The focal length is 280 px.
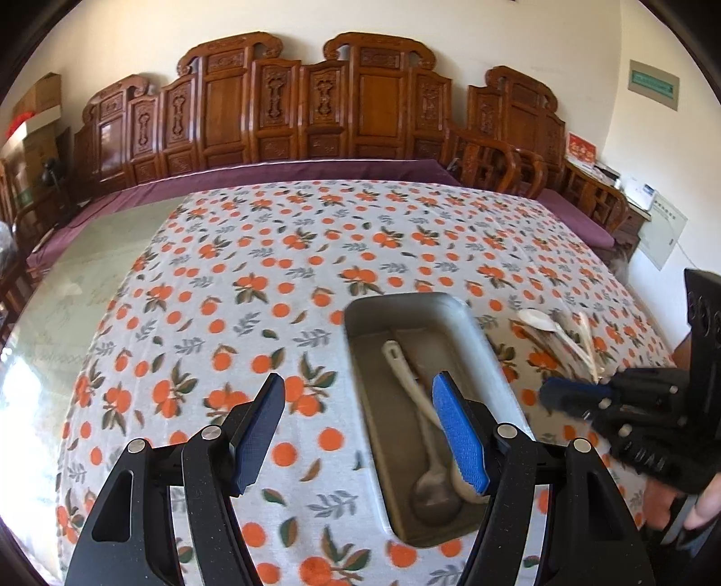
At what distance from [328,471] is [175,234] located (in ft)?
1.527

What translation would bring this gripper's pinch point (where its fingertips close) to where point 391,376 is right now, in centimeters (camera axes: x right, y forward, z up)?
(3.0, 12.3, -3.1)

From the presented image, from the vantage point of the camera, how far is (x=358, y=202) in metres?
0.514

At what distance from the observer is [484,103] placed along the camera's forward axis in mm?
1008

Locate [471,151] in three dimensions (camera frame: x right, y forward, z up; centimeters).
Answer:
(43.6, 90.3, 60.9)

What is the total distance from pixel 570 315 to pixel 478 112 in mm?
1234

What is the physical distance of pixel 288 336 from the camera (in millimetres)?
280

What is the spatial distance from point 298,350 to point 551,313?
34.9 cm

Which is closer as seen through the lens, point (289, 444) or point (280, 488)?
point (280, 488)

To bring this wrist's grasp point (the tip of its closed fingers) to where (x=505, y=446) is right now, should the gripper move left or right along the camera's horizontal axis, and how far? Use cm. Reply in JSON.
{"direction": "right", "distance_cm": 4.2}

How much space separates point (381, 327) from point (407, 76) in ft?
4.108

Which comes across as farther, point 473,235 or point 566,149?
point 566,149

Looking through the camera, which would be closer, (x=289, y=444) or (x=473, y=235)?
(x=289, y=444)

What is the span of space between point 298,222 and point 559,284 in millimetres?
465

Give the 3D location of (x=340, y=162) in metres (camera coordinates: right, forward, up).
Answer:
(-0.081, 1.035, 0.599)

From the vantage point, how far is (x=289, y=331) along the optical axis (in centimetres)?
28.4

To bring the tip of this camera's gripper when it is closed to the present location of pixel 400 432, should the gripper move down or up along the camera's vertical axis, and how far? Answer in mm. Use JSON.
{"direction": "down", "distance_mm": 71}

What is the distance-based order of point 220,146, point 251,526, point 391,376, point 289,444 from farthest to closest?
point 220,146
point 391,376
point 289,444
point 251,526

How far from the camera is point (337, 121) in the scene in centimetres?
101.5

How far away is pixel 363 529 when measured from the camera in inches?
6.16

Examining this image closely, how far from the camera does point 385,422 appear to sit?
0.222 metres

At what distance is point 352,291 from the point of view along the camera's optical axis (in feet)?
1.099

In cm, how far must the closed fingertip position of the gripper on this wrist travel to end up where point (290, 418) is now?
12.1

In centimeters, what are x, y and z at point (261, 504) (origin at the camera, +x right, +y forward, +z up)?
(-7.5, 16.3, -15.1)

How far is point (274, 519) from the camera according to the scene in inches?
6.10

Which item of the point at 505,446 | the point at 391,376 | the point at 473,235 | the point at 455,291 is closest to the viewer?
the point at 505,446

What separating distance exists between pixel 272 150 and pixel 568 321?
1.232 meters
